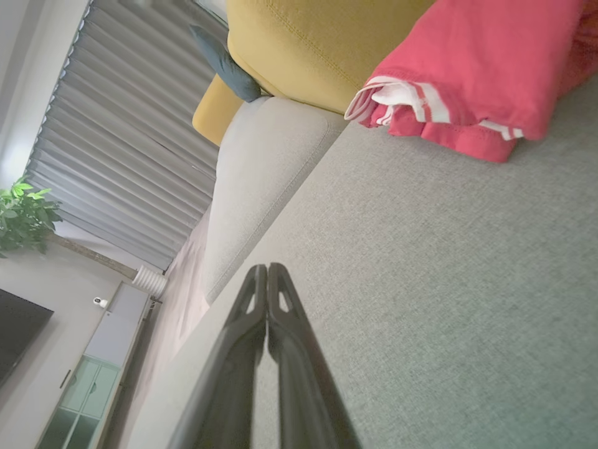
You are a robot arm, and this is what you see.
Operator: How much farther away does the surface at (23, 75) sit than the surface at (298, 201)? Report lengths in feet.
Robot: My estimate is 8.1 feet.
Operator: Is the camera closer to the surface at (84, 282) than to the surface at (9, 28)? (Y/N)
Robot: N
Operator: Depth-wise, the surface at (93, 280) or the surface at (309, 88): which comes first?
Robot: The surface at (309, 88).
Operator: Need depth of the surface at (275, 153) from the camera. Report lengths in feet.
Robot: Roughly 2.5 feet.
